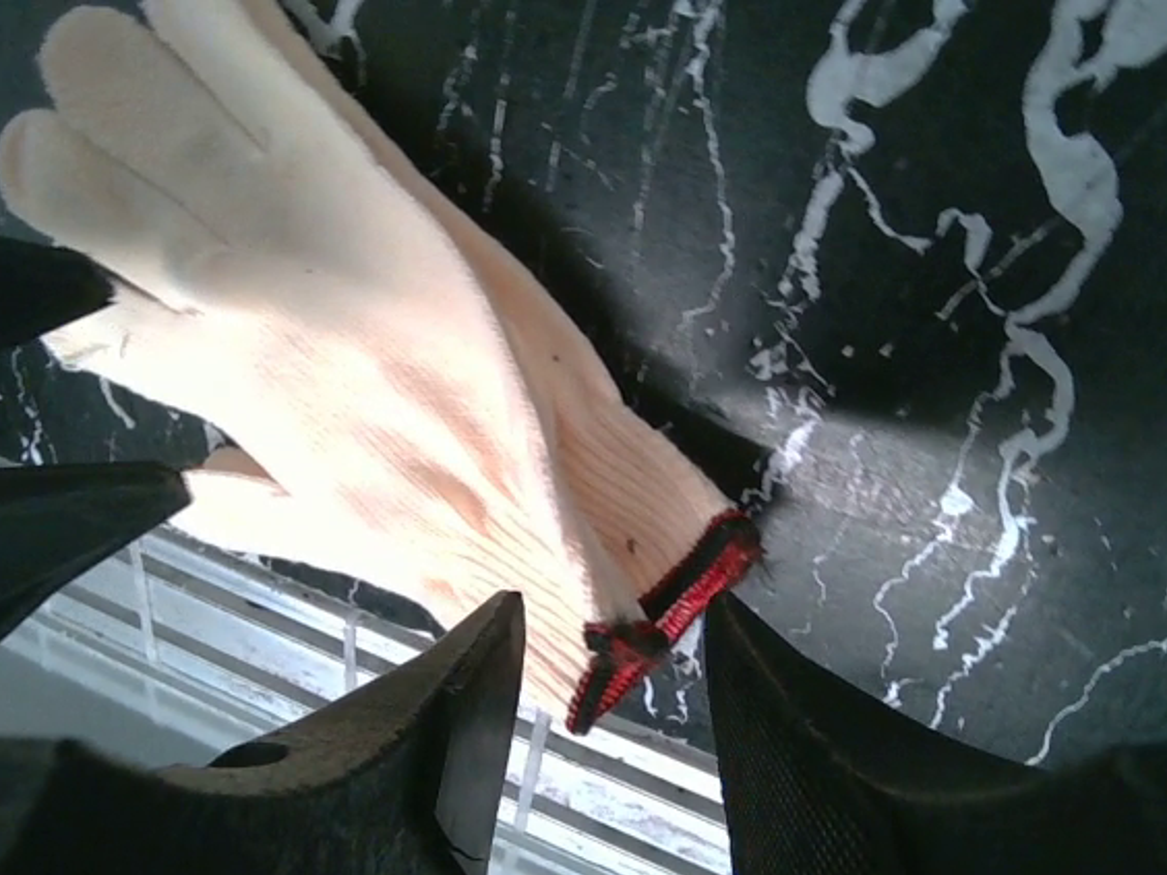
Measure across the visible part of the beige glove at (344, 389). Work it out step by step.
Actual size ≈ 20.8 cm
Edge pixels: (41, 69), (627, 688)
Size in pixels = √((627 - 41)² + (688 - 69)²) = 852 px
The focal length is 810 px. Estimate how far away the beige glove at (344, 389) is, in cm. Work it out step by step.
Depth = focal length × actual size / size in pixels = 810 × 20.8 / 852 = 19.8 cm
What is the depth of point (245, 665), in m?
0.30
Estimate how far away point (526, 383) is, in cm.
17.9
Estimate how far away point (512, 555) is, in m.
0.20
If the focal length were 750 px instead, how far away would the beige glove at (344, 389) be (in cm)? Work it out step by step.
Depth = focal length × actual size / size in pixels = 750 × 20.8 / 852 = 18.3 cm
